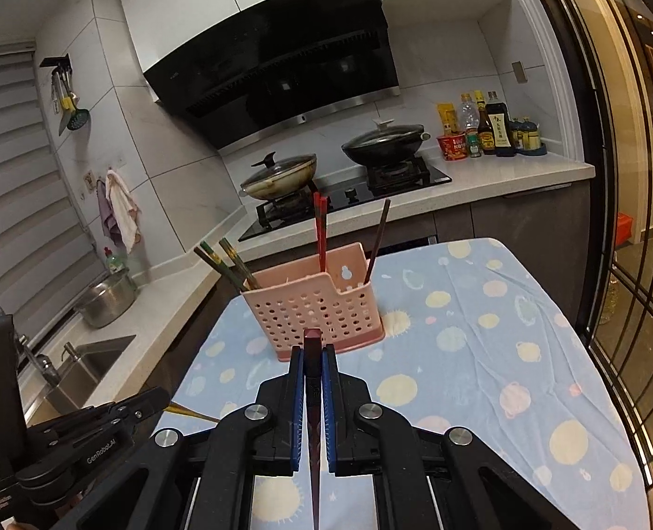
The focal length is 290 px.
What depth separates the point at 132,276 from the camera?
1.03 meters

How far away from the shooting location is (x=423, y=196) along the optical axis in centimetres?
78.9

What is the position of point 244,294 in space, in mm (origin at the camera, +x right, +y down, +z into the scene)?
(-121, 43, 414)

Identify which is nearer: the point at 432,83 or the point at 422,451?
the point at 422,451

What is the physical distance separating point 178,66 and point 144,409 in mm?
1145

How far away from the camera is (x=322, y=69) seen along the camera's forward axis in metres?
0.98

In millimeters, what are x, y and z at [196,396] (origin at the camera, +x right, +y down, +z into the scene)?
(-234, 236, 446)

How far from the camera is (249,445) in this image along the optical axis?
0.210ft

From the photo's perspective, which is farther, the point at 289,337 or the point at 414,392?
the point at 289,337

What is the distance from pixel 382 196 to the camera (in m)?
0.89

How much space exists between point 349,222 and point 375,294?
0.33m

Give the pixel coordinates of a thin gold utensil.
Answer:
(187,412)

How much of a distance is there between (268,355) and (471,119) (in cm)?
124.8

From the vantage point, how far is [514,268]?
18.80 inches

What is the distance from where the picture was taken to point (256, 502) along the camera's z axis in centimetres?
24.9

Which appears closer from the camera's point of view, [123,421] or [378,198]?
[123,421]

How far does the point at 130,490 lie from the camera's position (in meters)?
0.04

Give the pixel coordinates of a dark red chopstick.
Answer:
[313,437]

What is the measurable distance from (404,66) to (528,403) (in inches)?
53.32
